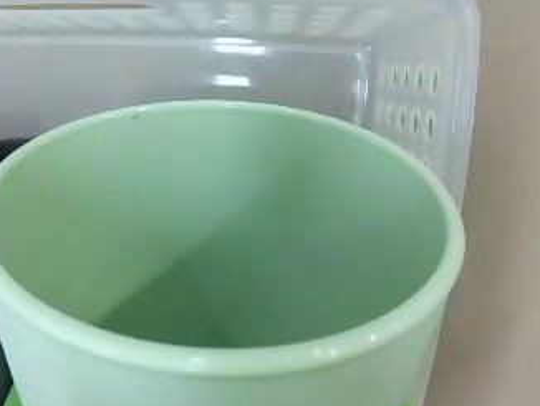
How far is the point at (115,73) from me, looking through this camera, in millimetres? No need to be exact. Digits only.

209

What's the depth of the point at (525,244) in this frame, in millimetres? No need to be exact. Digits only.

230

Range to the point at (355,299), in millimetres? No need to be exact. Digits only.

121

